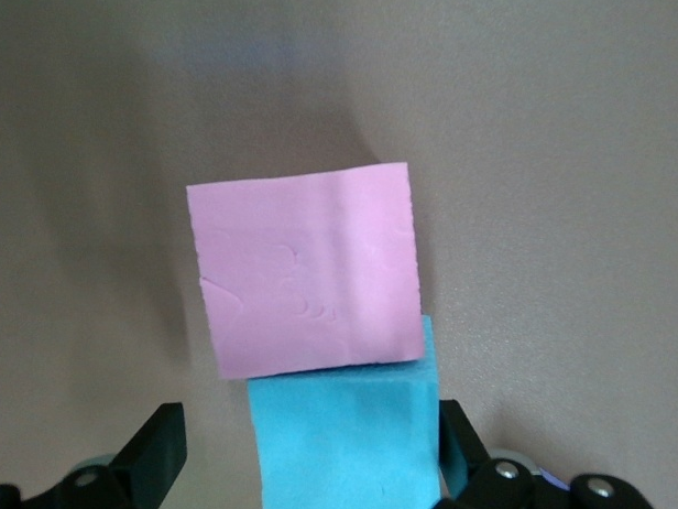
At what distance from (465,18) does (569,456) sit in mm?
196

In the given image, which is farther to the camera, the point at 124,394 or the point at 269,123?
the point at 124,394

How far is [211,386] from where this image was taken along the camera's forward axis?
196 millimetres

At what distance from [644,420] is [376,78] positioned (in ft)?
0.623

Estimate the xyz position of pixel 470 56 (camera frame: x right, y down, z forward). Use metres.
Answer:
(0.052, -0.079, 0.168)

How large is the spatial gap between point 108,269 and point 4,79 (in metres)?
0.090

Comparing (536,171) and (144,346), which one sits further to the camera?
(144,346)

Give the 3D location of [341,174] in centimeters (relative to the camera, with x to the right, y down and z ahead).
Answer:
(0.1, -2.2, 12.0)

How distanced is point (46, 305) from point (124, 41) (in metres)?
0.123

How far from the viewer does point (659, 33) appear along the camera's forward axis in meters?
0.163

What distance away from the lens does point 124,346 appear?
0.196m

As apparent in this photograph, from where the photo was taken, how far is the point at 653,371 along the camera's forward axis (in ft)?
0.606

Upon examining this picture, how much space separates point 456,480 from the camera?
12.2 cm

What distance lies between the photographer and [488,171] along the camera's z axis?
0.575ft

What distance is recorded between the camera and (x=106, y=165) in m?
0.183

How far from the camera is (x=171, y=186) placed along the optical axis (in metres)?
0.183

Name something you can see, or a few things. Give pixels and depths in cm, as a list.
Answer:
- pink block (306, 271): 12.4 cm

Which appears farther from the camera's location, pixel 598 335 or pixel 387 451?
pixel 598 335
